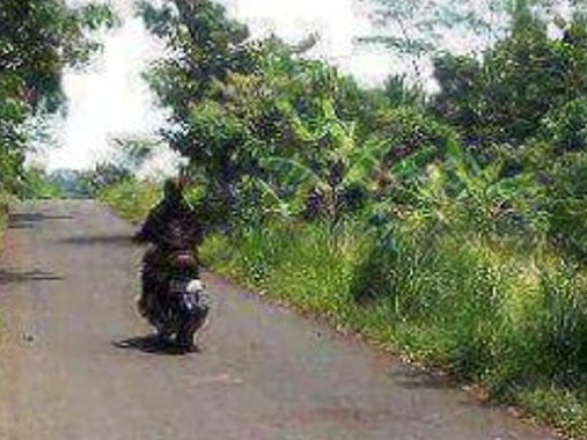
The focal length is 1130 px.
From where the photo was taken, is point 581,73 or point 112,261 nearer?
point 112,261

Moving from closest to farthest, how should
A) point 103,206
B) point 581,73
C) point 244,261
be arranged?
point 244,261 → point 581,73 → point 103,206

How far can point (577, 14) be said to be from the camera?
36.6 m

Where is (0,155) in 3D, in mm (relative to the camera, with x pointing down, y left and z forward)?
(-1534, 6976, 26576)

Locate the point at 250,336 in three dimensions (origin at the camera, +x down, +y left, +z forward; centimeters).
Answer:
(141, 52, 1359)

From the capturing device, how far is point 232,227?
2396 cm

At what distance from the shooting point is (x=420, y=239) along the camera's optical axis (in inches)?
585

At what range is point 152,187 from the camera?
44.0 m

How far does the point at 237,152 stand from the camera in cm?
2440

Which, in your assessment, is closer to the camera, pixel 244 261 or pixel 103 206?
pixel 244 261

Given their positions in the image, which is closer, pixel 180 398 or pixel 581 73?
pixel 180 398

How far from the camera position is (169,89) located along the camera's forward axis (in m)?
29.0

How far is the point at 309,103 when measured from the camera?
25.9 m

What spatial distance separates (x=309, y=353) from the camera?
40.6 feet

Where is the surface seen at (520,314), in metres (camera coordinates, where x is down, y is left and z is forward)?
(0.91, -2.18, 10.95)

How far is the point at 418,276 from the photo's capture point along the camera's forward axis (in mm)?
13498

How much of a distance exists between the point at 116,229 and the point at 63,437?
1004 inches

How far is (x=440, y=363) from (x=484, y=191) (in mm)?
8782

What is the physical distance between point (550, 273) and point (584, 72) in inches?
902

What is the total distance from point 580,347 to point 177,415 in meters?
3.59

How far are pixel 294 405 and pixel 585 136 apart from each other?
15737mm

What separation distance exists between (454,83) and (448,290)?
32.0 m

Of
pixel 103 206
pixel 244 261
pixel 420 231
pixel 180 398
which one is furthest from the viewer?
pixel 103 206
